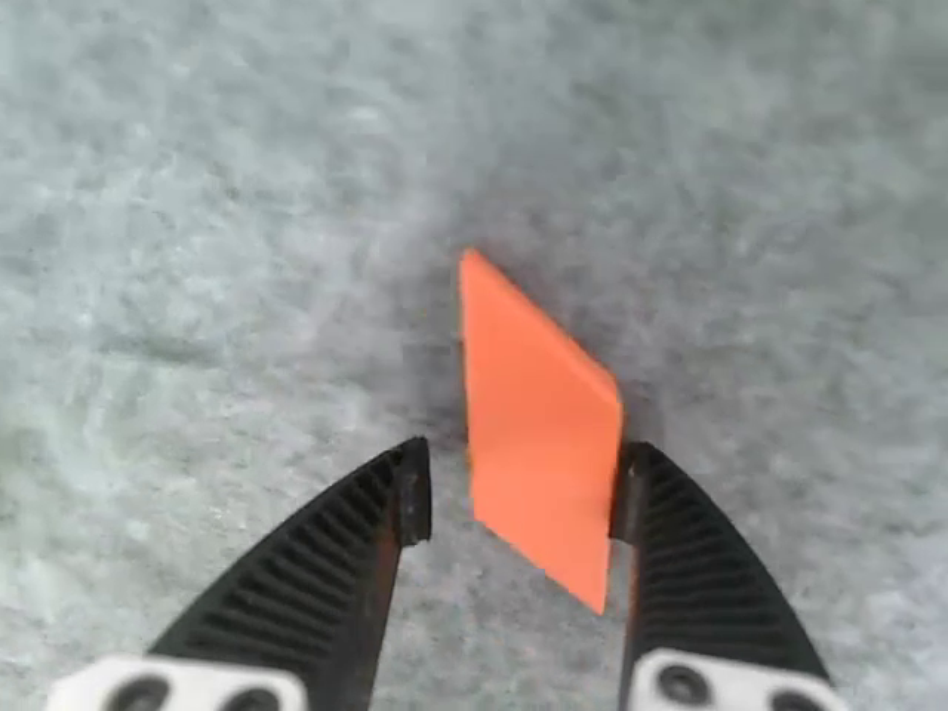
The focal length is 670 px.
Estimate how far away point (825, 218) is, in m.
0.106
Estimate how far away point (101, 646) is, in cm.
15.7
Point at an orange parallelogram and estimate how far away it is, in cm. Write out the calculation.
Location: (544, 406)
Opposite edges: (468, 434), (620, 428)
Size in the image = √((620 - 468)² + (434 - 428)²) = 152 px
Physical size ≈ 2.7 cm
Depth = focal length × physical size / size in the image = 670 × 2.7 / 152 = 11.9 cm
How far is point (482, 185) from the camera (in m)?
0.107
